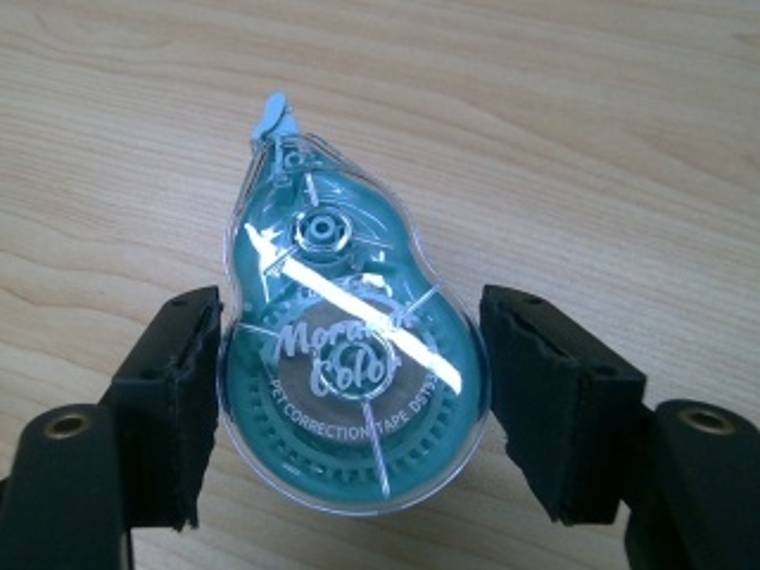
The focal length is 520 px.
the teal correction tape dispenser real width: 1.5 inches
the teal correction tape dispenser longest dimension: 2.2 inches
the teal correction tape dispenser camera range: 3.1 inches
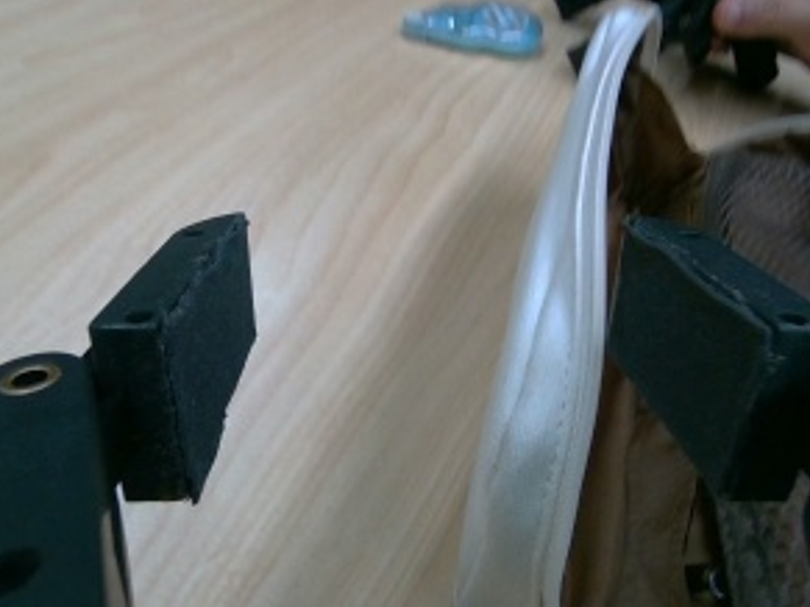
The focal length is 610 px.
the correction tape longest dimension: 3.6 inches
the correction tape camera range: 14.8 inches
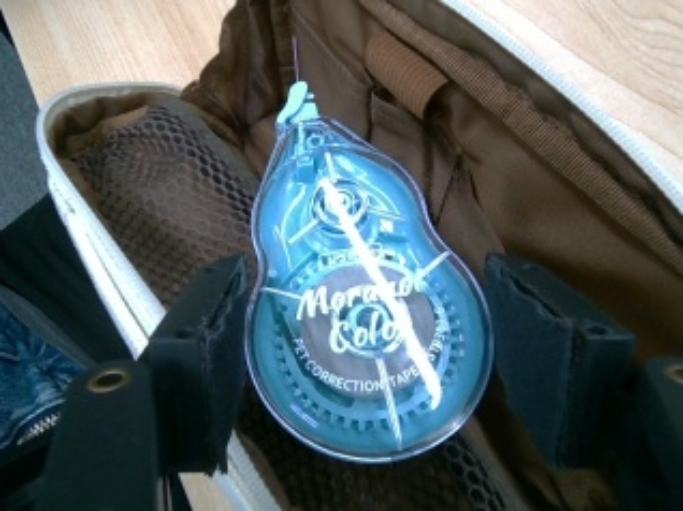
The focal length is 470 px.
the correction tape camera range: 3.1 inches
